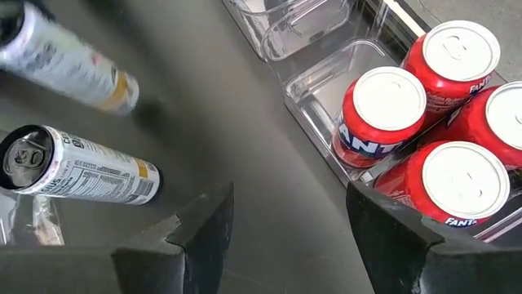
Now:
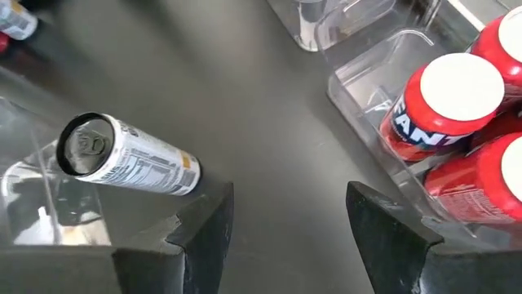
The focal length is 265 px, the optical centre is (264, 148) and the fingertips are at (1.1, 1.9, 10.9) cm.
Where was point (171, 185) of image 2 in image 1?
[126, 195]
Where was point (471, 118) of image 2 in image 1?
[397, 128]
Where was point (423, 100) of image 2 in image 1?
[356, 112]
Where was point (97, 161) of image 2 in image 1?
[37, 174]
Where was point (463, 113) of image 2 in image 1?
[392, 122]
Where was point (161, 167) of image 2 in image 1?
[112, 178]
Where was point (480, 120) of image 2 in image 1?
[406, 130]
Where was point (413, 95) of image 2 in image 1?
[349, 106]
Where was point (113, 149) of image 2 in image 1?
[52, 161]
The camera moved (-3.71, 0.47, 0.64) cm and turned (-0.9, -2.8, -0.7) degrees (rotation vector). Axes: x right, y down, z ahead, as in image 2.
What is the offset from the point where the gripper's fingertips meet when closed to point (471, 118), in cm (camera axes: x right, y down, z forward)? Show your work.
Match in image 1: (397, 128)
Lens distortion: small
With the camera's turn undone = (397, 128) rotated by (0.9, 2.8, 0.7) degrees = (414, 125)
Disparity in x = 414 - 471 = -57 px
Pixels from centre = 414 - 264 = 150 px
Depth = (focal length · move right - pixels from centre · move ahead) / disparity = (265 · (-3.71) - 150 · 0.64) / (-57) = (-983.15 - 96) / (-57) = -1079.15 / (-57) = 18.9 cm
Right of the camera = (x - centre x) · depth / focal length = (471 - 264) · 18.9 / 265 = 14.8 cm
Down from the camera = (y - centre y) · depth / focal length = (118 - 148) · 18.9 / 265 = -2.1 cm
Offset = (right, down, depth) - fingertips = (14.8, -2.1, 18.9) - (1.1, 1.9, 10.9) = (13.7, -4.0, 8.0) cm
Would the fingertips close on that exact spot? no
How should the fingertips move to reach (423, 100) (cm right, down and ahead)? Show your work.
Match in image 1: (356, 112)
Lens distortion: small
With the camera's turn undone = (356, 112) rotated by (0.9, 2.8, 0.7) degrees = (371, 108)
Disparity in x = 371 - 423 = -52 px
Pixels from centre = 371 - 264 = 107 px
Depth = (focal length · move right - pixels from centre · move ahead) / disparity = (265 · (-3.71) - 107 · 0.64) / (-52) = (-983.15 - 68.48) / (-52) = -1051.63 / (-52) = 20.2 cm
Right of the camera ≈ 12.3 cm
Down from the camera ≈ -3.6 cm
Offset = (right, down, depth) - fingertips = (12.3, -3.6, 20.2) - (1.1, 1.9, 10.9) = (11.2, -5.5, 9.3) cm
Would the fingertips close on that exact spot? no
